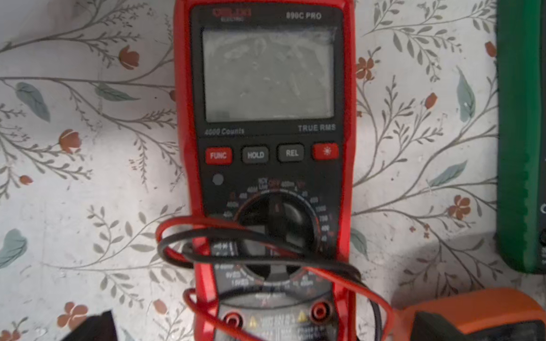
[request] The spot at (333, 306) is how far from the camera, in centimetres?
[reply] 15.2 cm
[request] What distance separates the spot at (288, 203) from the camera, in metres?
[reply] 0.138 m
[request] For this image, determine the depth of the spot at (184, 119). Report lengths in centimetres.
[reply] 13.0 cm
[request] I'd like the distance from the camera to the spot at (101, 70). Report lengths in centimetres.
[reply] 16.2 cm
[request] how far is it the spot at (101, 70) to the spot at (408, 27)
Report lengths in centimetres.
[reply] 17.7 cm
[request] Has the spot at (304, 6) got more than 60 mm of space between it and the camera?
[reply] Yes
